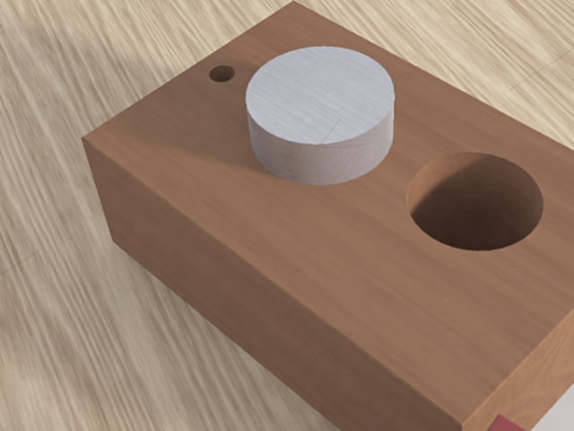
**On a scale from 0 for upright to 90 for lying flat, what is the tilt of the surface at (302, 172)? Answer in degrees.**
0 deg

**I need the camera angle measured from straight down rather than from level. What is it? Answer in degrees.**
42 deg

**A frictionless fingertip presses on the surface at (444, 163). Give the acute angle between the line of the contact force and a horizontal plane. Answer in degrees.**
0 deg

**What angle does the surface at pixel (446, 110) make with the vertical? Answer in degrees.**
90 deg

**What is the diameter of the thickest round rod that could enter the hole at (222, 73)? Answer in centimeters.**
1 centimeter

